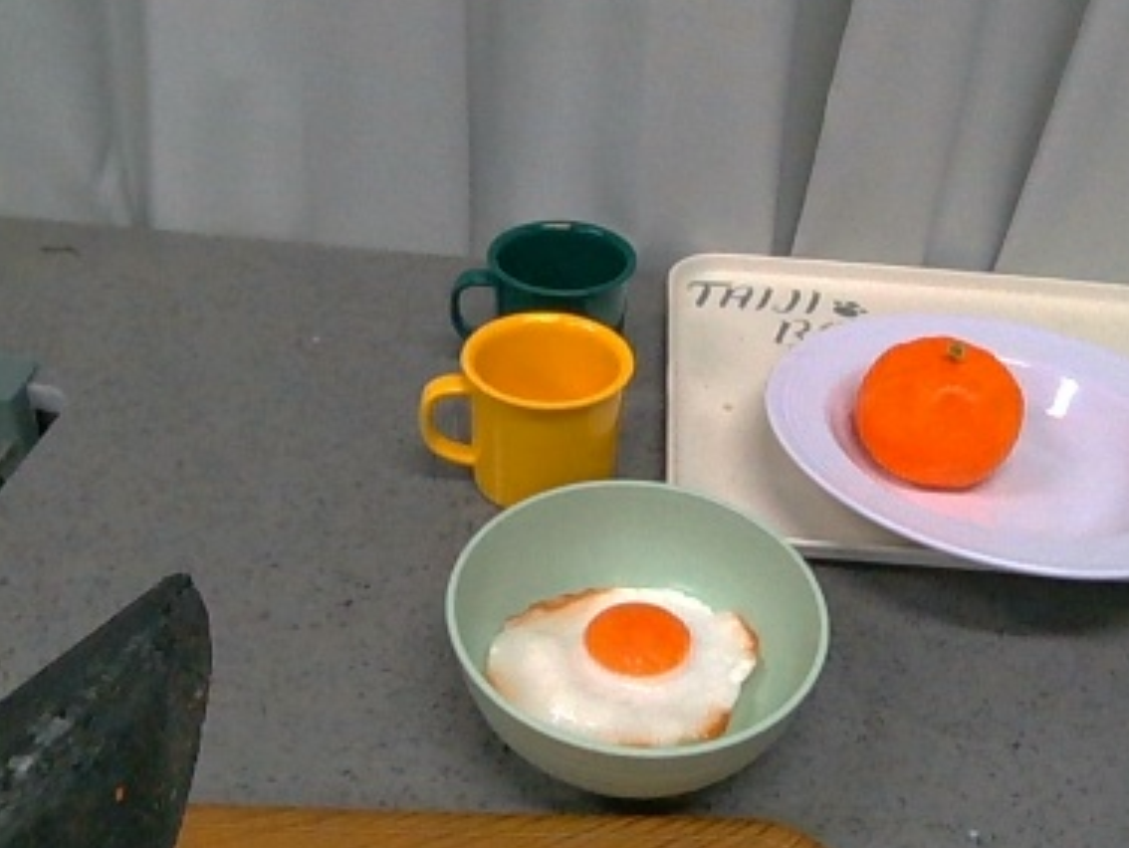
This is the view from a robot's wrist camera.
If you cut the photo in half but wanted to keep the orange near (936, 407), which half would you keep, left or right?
right
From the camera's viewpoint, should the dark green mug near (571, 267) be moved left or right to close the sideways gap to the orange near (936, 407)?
right
